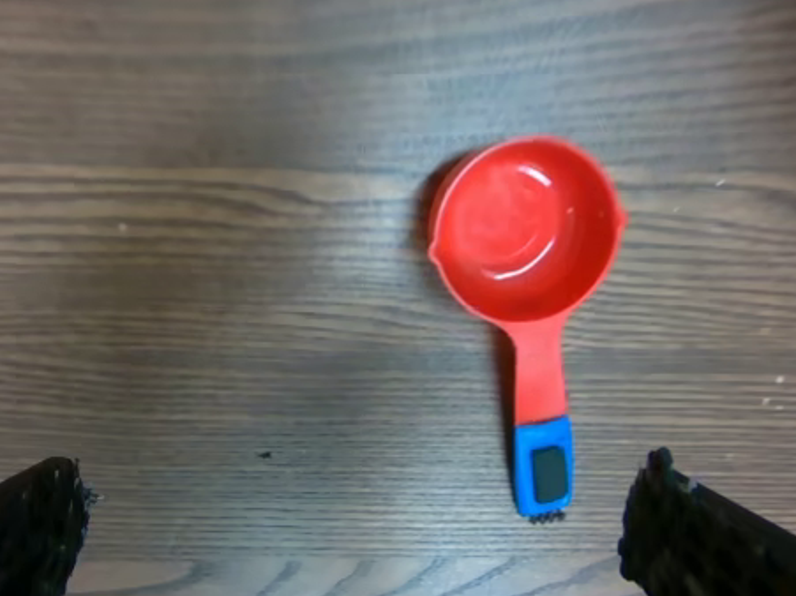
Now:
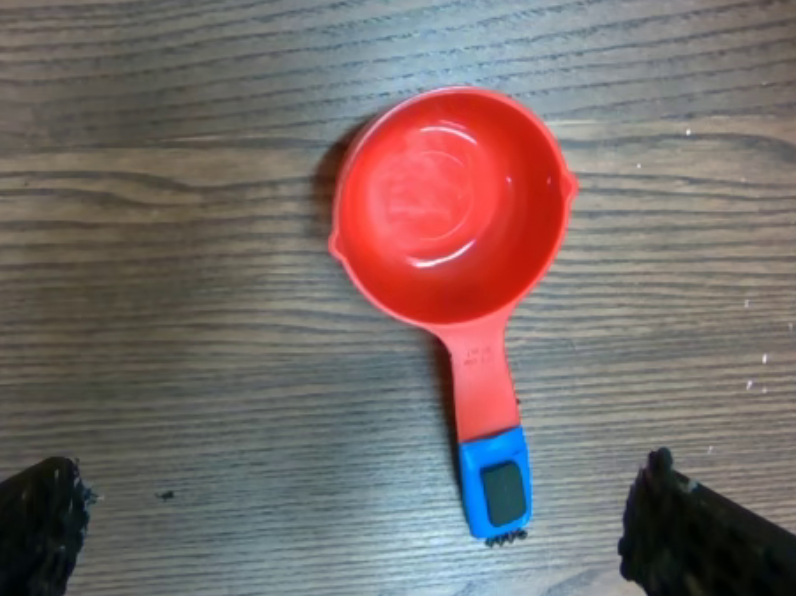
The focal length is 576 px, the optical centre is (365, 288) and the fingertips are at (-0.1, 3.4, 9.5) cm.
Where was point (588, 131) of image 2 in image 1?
[636, 177]
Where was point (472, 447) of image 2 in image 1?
[525, 430]
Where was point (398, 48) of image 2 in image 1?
[486, 103]
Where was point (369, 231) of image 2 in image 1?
[455, 245]
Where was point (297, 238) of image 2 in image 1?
[393, 247]
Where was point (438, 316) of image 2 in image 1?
[507, 315]
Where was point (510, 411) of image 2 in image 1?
[561, 402]
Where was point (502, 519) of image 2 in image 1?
[546, 497]
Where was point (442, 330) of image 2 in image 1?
[509, 327]
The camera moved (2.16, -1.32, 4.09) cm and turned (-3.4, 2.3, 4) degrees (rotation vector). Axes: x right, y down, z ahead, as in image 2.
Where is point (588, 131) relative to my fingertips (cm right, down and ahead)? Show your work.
Match in image 1: (636, 177)
Lens distortion: small, but the point shifts too little to triangulate reliably
Depth ≈ 18.1 cm
Right of the camera = (x - centre x) * depth / focal length = (588 - 365) * 18.1 / 576 = 7.0 cm
Down from the camera = (y - centre y) * depth / focal length = (131 - 288) * 18.1 / 576 = -4.9 cm
Offset = (right, down, depth) - fingertips = (7.0, -4.9, 18.1) - (-0.1, 3.4, 9.5) = (7.1, -8.3, 8.6) cm
If I closed now, would that point be between the fingertips? no
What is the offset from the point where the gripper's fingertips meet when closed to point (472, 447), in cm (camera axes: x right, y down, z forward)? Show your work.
Match in image 1: (525, 430)
Lens distortion: small
Corrected for the turn = (525, 430) rotated by (3.4, -2.3, -4) degrees = (507, 383)
Shift in y = 383 - 447 = -64 px
Pixels from centre = 383 - 288 = 95 px
Depth = (focal length * move down - pixels from centre * move ahead) / shift = (576 * (-1.32) - 95 * 4.09) / (-64) = (-760.32 - 388.55) / (-64) = -1148.87 / (-64) = 18.0 cm
Right of the camera = (x - centre x) * depth / focal length = (472 - 365) * 18.0 / 576 = 3.3 cm
Down from the camera = (y - centre y) * depth / focal length = (447 - 288) * 18.0 / 576 = 5.0 cm
Offset = (right, down, depth) - fingertips = (3.3, 5.0, 18.0) - (-0.1, 3.4, 9.5) = (3.4, 1.6, 8.5) cm
If I closed now, would that point be between the fingertips? no
